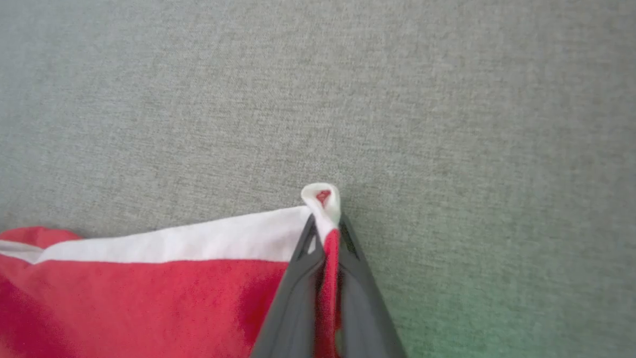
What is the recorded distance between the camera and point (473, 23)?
0.374 ft

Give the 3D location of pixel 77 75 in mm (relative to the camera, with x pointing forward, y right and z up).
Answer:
(176, -158, 68)

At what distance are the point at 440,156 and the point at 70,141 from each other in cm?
20.3

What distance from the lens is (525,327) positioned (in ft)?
0.267

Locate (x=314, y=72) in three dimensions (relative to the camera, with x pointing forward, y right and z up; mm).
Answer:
(126, -2, 50)

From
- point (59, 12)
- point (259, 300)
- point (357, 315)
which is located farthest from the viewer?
point (59, 12)

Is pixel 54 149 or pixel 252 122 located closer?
pixel 252 122

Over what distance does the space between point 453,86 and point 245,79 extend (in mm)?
97

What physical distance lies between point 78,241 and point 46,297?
2.9 centimetres

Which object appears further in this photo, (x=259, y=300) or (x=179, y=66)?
(x=179, y=66)

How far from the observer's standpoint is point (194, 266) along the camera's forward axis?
0.109 meters

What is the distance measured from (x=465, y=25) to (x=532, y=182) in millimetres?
74

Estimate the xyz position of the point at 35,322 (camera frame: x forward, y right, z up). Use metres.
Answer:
(0.121, -0.133, -0.068)

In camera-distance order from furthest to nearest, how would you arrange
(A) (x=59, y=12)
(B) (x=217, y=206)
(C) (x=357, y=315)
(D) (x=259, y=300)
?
(A) (x=59, y=12), (B) (x=217, y=206), (D) (x=259, y=300), (C) (x=357, y=315)

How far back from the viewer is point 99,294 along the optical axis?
11.5cm

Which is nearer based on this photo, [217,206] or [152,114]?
[217,206]

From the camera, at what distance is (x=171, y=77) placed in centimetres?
15.0

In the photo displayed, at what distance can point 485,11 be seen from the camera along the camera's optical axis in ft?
0.375

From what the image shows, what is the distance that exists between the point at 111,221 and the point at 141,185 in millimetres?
24

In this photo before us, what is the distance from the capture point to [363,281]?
0.225ft

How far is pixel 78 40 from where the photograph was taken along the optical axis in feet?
0.621

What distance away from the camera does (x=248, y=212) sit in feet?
0.381

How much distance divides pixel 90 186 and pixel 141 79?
2.59 inches
